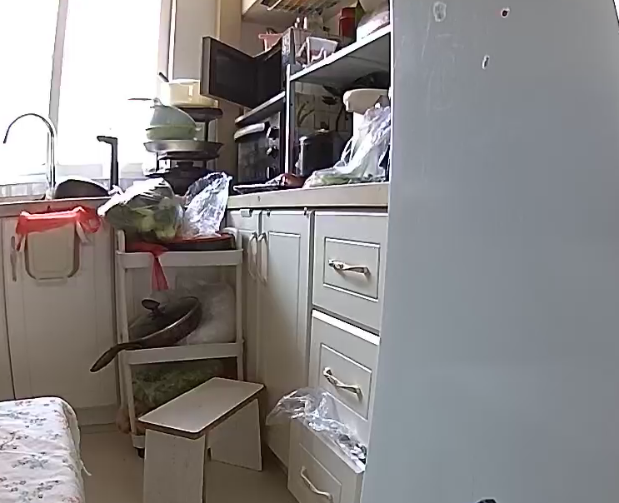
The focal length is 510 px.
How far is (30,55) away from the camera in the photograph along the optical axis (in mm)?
1944

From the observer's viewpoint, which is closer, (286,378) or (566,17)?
(566,17)

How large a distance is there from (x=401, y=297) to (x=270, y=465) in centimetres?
101.5

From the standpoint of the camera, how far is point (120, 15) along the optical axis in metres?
2.096

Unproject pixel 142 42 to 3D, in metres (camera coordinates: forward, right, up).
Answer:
(2.134, -0.716, 0.990)

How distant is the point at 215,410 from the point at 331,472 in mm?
369

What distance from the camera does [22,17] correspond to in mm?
1919

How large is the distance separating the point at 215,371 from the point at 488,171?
1.226m

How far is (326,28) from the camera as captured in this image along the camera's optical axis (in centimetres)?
198.1

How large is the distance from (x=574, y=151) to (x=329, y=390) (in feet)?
2.578

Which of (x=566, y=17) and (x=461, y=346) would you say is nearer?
(x=566, y=17)

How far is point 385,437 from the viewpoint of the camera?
58.2 cm

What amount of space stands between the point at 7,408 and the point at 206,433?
0.494m

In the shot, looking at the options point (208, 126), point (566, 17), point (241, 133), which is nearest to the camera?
point (566, 17)

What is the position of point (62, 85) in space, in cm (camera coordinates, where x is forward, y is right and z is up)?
(200.1, -104.3, 78.6)

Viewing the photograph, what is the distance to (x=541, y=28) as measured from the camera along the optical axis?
0.377 metres

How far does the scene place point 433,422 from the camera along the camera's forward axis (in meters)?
0.504

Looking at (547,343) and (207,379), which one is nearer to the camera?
(547,343)

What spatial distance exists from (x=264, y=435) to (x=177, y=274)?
1.785ft

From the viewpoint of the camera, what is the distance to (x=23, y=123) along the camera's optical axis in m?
1.935

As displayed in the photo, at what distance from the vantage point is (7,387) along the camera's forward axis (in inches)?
56.61

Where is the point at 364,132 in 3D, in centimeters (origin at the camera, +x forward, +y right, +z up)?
(123.6, 13.6, 29.4)

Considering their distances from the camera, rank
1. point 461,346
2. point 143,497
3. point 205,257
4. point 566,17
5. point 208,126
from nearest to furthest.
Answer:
point 566,17, point 461,346, point 143,497, point 205,257, point 208,126
